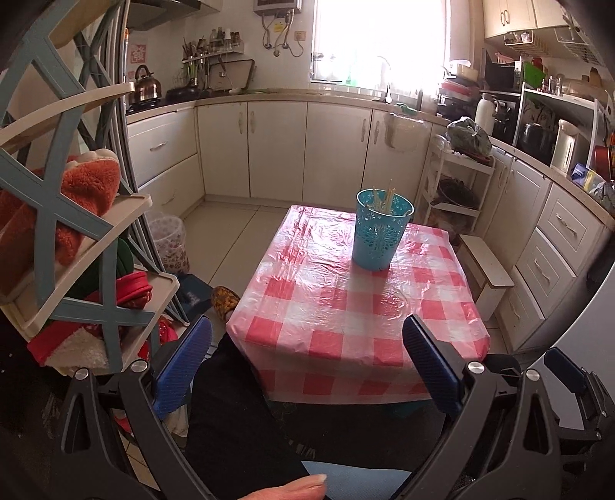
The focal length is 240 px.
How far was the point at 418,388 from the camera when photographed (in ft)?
1.237

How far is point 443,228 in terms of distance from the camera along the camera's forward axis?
1.204 meters

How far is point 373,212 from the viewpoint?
45.7cm

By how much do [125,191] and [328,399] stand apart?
1.720 ft

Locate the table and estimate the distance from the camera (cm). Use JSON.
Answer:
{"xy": [357, 331], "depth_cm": 40.8}

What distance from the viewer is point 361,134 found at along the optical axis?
4.059 feet

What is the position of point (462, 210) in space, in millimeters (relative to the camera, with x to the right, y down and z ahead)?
(894, -221, 1132)

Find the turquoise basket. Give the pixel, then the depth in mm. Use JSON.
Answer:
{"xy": [382, 235], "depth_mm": 477}

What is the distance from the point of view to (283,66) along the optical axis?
1.443 metres

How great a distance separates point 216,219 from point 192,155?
1.562 feet

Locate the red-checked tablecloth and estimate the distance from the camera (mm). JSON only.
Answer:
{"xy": [307, 308], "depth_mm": 446}

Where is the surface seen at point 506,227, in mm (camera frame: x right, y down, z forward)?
(1034, -112, 896)

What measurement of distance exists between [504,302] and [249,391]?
3.868 feet

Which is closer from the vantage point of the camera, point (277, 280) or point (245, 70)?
point (277, 280)

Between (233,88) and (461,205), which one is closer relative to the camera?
(461,205)

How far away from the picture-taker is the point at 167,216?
1.012 metres

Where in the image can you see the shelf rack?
(87,221)

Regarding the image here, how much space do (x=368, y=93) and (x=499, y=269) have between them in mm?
1527

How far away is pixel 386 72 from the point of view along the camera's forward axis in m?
1.375

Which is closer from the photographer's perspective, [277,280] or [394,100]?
[277,280]

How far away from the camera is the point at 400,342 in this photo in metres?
0.385
